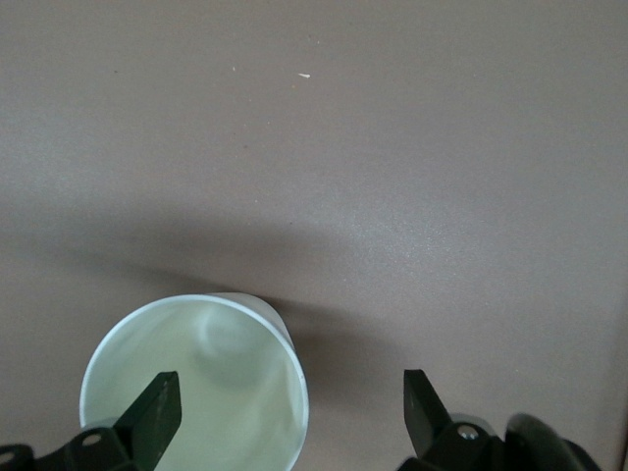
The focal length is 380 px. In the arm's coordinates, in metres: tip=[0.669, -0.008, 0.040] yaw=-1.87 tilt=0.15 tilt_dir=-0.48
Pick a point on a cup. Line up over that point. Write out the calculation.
Cup: at (228, 345)
Where the gripper would land: (291, 375)
Gap right in the image ≈ -0.036 m
Gap up in the image ≈ 0.001 m
Image right, in the arm's axes = (cos(yaw), sin(yaw)) = (cos(-1.87), sin(-1.87)) = (-0.295, -0.956)
Image up, in the arm's axes = (-sin(yaw), cos(yaw)) = (0.956, -0.295)
Move = gap right * image right + gap up * image up = -0.036 * (-0.295, -0.956) + 0.001 * (0.956, -0.295) = (0.012, 0.034) m
Goal = tip + move = (0.669, -0.008) + (0.012, 0.034) = (0.681, 0.026) m
Distance to move = sqrt(0.012^2 + 0.034^2) = 0.036 m
Already lined up (within 0.02 m)? 0.036 >= 0.02, so no
